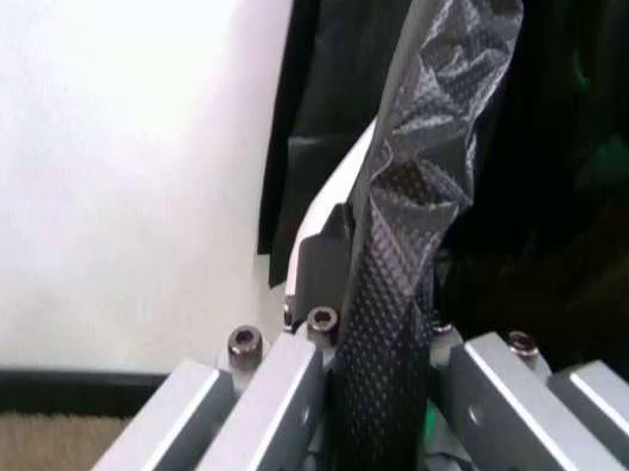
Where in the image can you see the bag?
(418, 121)

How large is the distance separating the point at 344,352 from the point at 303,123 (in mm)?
250

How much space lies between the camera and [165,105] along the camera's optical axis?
1.127ft

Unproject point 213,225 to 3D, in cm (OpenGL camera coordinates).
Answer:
(-10.4, 0.8, -40.0)

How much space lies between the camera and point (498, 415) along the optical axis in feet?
0.240

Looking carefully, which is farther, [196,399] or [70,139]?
[70,139]

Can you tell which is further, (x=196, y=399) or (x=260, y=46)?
(x=260, y=46)

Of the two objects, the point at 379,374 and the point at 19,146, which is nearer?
the point at 379,374

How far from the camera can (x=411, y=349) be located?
0.279 ft

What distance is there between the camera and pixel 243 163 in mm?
381

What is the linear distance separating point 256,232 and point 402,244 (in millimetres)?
338

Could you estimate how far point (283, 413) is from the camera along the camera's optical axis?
0.231 ft

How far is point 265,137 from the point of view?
375mm

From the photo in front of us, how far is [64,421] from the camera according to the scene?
17.34 inches

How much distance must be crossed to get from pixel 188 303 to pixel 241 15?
0.774 feet

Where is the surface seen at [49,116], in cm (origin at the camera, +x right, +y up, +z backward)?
(-22.4, 7.6, -32.6)

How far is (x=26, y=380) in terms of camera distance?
1.370 ft

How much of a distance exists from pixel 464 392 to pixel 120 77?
0.337 meters
